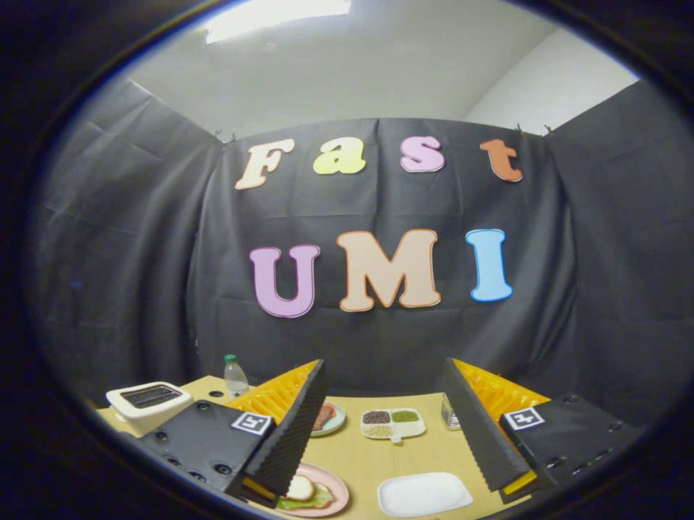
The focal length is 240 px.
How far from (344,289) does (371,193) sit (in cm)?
44.7

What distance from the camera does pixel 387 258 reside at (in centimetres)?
84.8

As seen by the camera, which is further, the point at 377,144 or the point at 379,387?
the point at 377,144

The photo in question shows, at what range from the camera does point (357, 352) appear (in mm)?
811

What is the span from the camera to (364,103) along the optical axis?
6.682 feet

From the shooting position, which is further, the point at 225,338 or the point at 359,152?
the point at 359,152

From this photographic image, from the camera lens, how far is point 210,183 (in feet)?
3.464

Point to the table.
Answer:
[361,458]

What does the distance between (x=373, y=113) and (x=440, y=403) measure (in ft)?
9.563

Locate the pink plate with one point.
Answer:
[340,499]

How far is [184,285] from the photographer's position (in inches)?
35.69

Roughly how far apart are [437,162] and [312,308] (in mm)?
867

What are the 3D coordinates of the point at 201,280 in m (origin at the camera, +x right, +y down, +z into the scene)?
(-0.674, 0.096, 0.935)

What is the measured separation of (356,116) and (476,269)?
7.905 ft

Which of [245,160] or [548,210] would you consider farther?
[245,160]

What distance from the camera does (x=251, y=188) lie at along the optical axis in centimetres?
103.8

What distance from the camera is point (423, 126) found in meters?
0.965

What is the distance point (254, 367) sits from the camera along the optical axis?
84.4cm

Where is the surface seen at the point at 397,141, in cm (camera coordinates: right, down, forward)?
(21.1, -64.0, 95.9)
